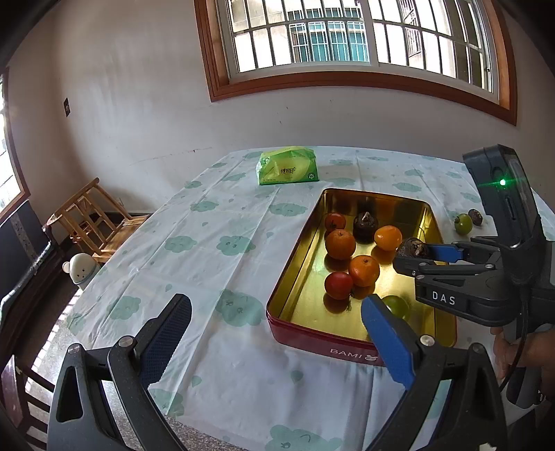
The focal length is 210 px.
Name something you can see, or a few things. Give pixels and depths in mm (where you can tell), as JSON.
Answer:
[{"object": "wooden chair", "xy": [121, 238]}, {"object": "green tomato", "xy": [397, 305], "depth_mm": 173}, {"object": "green tissue pack", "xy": [287, 170], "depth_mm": 453}, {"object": "small white bin", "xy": [81, 269]}, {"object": "gold-lined red tin", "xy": [298, 277], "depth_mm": 257}, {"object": "small water chestnut", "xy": [475, 216]}]

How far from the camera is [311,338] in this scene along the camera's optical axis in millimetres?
161

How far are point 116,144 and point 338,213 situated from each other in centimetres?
176.2

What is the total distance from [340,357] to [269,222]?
0.244 metres

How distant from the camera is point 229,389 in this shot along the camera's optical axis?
0.525 feet

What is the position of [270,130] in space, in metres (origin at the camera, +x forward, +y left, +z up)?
(0.902, 0.025, 0.484)

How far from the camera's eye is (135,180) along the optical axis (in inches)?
54.69

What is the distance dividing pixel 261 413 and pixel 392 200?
326 mm

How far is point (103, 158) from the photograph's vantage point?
4.425 feet

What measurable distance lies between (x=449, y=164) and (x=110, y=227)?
1.721 meters

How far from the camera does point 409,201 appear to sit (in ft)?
0.916

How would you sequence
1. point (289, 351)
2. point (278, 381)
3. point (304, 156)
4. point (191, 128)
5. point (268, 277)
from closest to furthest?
point (278, 381) → point (289, 351) → point (268, 277) → point (304, 156) → point (191, 128)

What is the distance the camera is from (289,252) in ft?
0.981

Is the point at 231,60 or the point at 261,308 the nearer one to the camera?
the point at 261,308

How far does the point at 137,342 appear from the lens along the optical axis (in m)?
0.064

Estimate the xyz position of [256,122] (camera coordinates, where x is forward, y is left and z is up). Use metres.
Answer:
(0.896, 0.092, 0.528)

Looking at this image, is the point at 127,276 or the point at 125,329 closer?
the point at 125,329

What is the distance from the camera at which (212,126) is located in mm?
965
